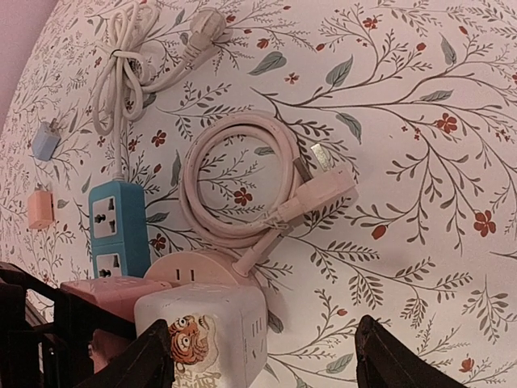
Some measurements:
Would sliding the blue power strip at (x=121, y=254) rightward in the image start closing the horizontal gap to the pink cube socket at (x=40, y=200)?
No.
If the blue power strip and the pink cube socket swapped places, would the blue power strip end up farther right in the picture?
No.
